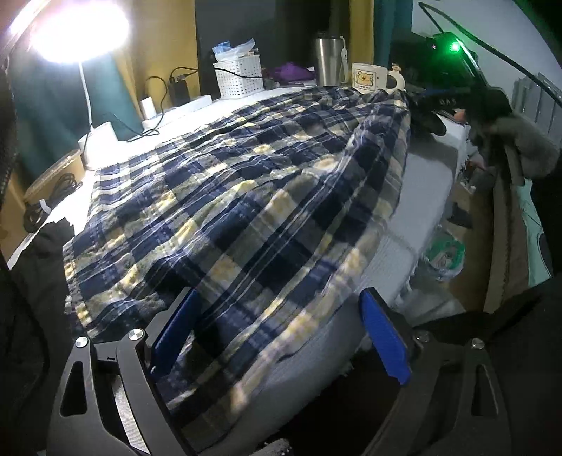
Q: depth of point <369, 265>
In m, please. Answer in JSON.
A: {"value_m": 0.130}
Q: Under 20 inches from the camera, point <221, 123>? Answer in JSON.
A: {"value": true}
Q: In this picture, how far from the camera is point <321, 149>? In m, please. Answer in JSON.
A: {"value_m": 0.184}
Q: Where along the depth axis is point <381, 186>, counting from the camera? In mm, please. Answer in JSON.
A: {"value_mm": 133}
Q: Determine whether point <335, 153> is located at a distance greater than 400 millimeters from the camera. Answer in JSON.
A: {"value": false}
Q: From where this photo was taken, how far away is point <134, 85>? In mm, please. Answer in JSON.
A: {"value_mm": 338}
